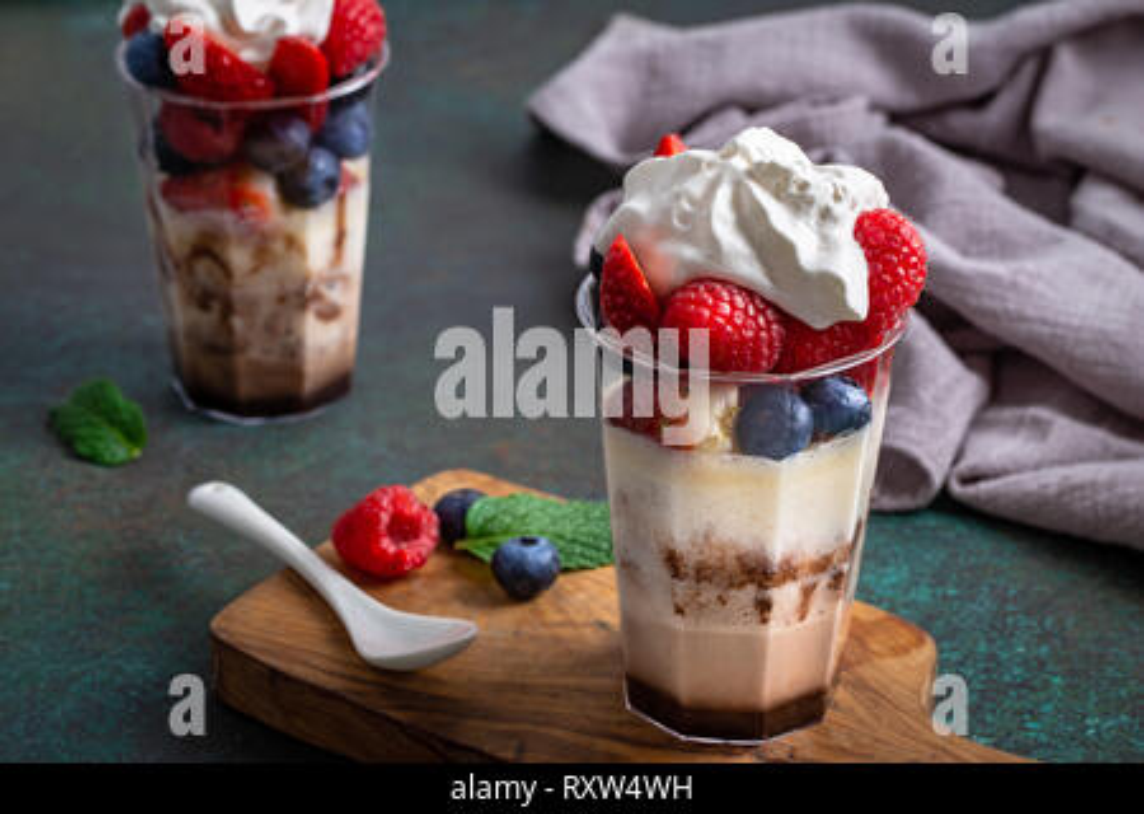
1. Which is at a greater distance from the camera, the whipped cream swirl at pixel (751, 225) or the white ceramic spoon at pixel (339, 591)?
the white ceramic spoon
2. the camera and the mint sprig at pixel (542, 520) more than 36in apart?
nope
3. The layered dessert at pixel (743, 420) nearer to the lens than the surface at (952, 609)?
yep
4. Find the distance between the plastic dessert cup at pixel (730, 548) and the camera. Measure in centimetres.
around 52.9cm
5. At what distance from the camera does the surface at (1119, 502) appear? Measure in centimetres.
around 65.5cm
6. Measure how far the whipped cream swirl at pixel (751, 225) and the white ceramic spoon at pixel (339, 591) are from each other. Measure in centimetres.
around 15.2cm
